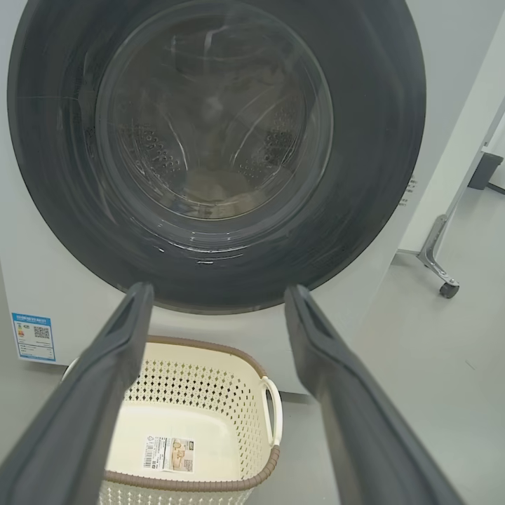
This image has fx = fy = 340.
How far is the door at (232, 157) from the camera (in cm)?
40.4
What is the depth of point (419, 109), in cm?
36.8
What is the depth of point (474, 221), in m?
2.035
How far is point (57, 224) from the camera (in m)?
0.453
